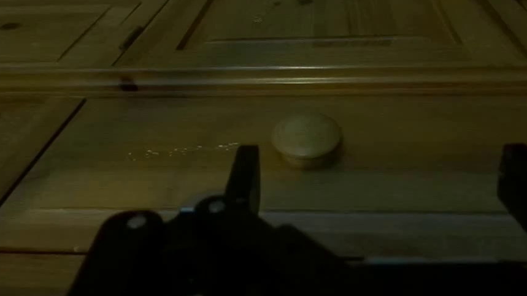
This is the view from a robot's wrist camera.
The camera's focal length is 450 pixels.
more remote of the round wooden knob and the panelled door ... The panelled door
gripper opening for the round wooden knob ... 46 millimeters
